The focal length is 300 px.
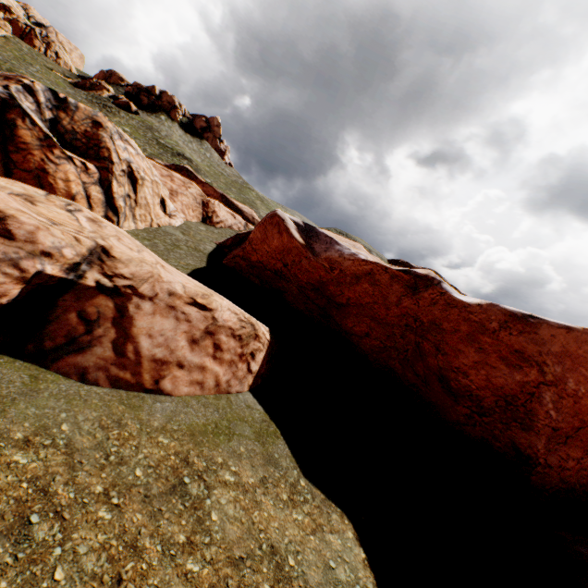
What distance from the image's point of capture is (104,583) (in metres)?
5.37

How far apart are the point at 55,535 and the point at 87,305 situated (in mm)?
5886

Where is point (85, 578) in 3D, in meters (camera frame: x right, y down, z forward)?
(-3.74, 5.10, 5.31)

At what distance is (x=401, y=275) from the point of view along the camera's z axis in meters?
16.0

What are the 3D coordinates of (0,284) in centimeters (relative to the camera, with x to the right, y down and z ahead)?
(-750, -25, 755)

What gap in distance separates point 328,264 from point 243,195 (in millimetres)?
39913

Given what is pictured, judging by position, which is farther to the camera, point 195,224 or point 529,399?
point 195,224

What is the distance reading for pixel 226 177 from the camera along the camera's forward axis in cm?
5821

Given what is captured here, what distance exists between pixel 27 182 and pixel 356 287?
18.1 m

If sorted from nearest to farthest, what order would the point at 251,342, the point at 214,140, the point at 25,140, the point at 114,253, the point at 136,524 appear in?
1. the point at 136,524
2. the point at 114,253
3. the point at 251,342
4. the point at 25,140
5. the point at 214,140

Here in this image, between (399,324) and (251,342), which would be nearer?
(251,342)

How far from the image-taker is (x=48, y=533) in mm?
5561

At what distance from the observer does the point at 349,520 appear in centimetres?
881

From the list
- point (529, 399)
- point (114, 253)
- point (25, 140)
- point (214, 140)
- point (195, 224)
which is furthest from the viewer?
point (214, 140)

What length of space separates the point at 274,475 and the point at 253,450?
0.96 meters

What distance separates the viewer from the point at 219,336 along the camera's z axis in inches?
458

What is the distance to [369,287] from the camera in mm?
17219

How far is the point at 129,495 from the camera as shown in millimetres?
6760

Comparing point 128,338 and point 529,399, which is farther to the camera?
point 529,399

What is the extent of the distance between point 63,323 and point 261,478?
24.4 feet

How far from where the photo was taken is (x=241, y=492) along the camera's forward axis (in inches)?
317

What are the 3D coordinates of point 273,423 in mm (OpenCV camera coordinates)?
(-759, 4732, 10791)

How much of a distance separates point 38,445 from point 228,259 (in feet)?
56.8
